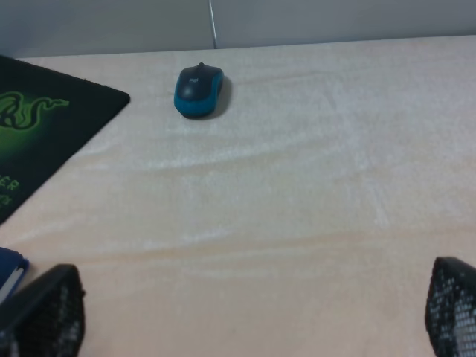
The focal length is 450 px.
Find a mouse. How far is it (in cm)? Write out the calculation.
Location: (201, 82)
Edges: (176, 85), (218, 96)
Size in pixels = √((218 − 176)² + (96 − 85)²) = 43 px
Physical size ≈ 5.3 cm
Depth = focal length × physical size ÷ size in pixels = 450 × 5.3 ÷ 43 = 55.5 cm
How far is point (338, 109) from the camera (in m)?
0.55
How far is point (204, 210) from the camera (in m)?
0.46
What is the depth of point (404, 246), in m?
0.41
